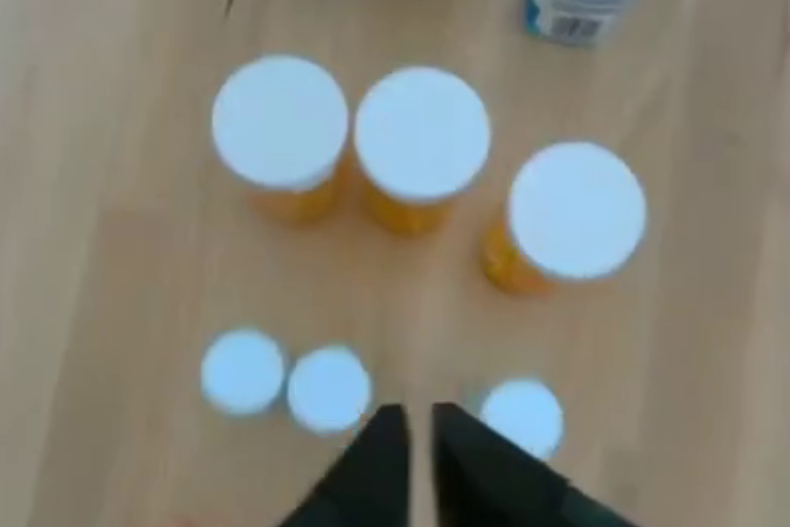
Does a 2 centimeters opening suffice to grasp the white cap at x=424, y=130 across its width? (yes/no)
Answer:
no
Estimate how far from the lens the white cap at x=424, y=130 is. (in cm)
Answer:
20.5
